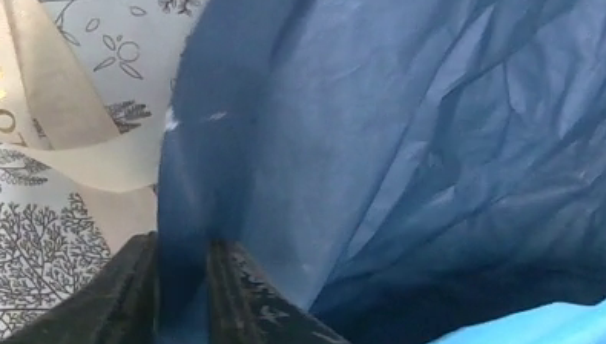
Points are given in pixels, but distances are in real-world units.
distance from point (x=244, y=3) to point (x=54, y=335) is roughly nine centimetres
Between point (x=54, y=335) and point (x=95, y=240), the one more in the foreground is point (x=54, y=335).
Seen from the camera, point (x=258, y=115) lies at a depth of fifteen centimetres.
